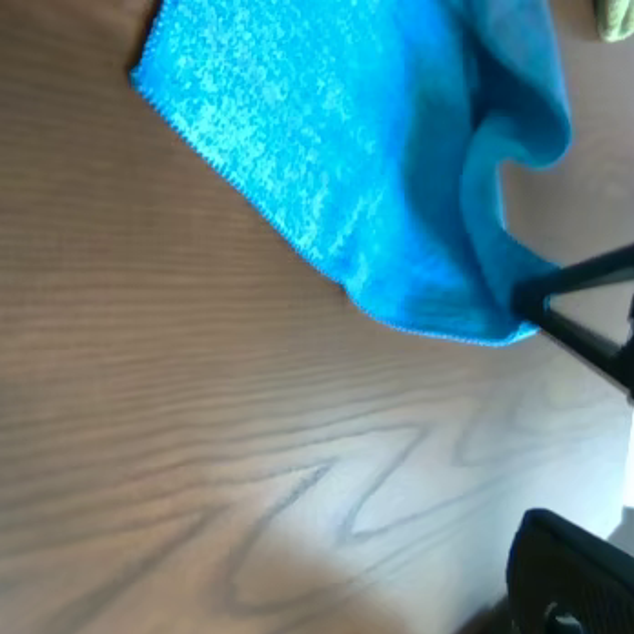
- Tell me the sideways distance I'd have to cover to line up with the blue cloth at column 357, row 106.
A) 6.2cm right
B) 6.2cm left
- A
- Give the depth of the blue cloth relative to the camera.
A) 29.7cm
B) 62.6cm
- A
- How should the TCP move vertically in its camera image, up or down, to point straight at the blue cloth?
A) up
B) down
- A
